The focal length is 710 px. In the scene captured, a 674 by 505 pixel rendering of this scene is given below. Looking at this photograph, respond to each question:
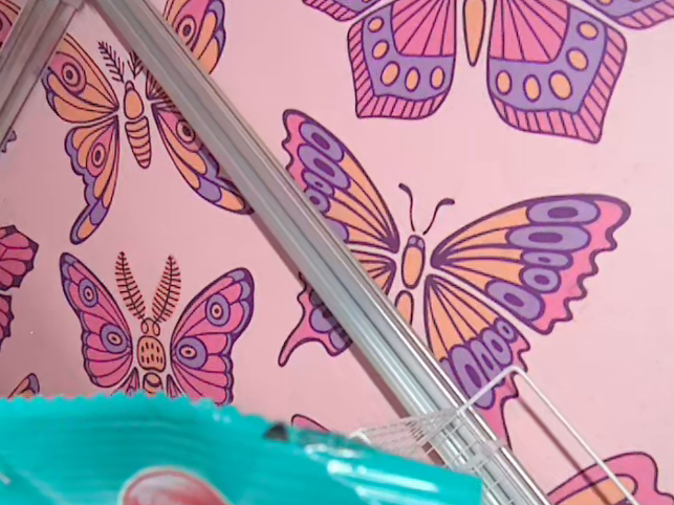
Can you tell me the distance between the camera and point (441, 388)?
18.62 inches

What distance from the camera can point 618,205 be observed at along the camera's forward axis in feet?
1.584

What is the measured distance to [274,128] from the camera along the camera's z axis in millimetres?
592

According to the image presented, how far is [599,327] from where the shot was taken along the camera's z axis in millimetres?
477

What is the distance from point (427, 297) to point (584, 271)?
0.100m

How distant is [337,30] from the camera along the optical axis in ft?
1.893

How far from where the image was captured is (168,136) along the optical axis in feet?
2.103

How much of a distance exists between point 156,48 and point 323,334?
26.7 cm

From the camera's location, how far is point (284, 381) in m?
0.567

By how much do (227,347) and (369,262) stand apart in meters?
0.141

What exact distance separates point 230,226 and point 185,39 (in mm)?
163

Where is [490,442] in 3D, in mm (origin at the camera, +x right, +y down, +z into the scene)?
(93, 115, 458)

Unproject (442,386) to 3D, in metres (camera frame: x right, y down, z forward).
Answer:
(0.065, 0.084, 0.476)

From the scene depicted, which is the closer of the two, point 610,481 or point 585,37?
point 610,481

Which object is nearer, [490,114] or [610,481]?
[610,481]

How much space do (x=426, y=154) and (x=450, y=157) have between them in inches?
0.69

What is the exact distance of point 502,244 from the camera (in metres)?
0.508

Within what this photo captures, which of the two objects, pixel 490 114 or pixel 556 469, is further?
pixel 490 114

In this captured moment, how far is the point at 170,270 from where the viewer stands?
62.6cm

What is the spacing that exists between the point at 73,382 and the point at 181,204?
0.204 meters

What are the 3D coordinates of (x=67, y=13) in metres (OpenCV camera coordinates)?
(-0.266, -0.215, 0.697)
